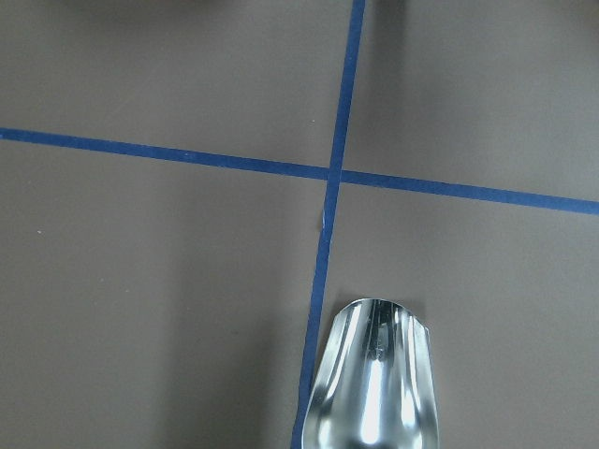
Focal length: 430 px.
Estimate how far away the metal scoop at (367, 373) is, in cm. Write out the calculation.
Real span: about 8.5 cm
Opposite edges: (317, 373), (430, 373)
Apparent span = 430 - 317 = 113 px
Distance = focal length * real span / apparent span = 430 * 8.5 / 113 = 32.3 cm
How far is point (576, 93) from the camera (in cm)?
33.5
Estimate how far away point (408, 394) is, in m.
0.321
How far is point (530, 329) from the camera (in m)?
0.337
